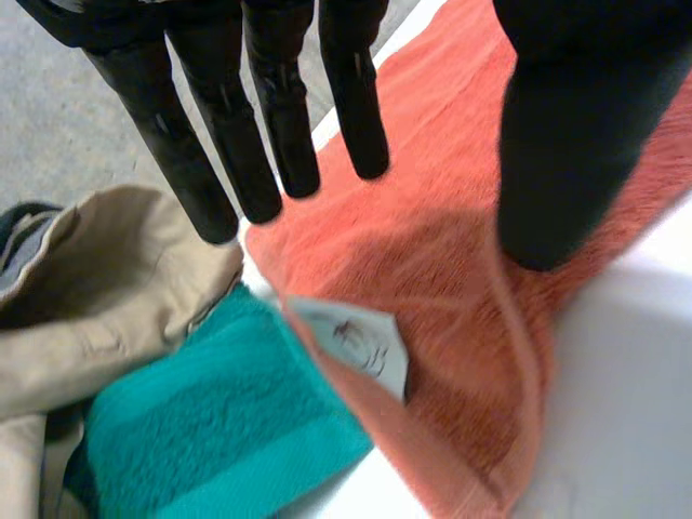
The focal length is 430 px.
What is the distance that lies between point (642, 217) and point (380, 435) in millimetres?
103

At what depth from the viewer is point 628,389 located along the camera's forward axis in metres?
0.097

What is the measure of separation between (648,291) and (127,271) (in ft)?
0.855

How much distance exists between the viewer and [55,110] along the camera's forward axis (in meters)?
0.510

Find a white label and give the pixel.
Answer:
[362,346]

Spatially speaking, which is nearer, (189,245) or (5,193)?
(189,245)

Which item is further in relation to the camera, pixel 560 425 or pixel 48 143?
pixel 48 143

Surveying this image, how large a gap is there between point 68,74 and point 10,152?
0.117m

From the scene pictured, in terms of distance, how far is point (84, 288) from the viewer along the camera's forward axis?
0.248 m

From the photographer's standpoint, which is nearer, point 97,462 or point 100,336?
point 97,462

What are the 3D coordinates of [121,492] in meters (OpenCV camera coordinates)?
(-0.079, 0.081, 0.148)

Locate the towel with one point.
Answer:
(433, 270)

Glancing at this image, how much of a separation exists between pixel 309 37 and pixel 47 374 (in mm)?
582

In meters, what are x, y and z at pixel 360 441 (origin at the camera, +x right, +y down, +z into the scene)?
(0.005, 0.060, 0.142)

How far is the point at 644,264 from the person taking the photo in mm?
113

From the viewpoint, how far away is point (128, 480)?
0.149 m

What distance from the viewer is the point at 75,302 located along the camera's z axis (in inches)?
9.36

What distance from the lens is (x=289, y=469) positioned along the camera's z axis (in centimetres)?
13.8

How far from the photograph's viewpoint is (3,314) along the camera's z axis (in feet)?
0.665
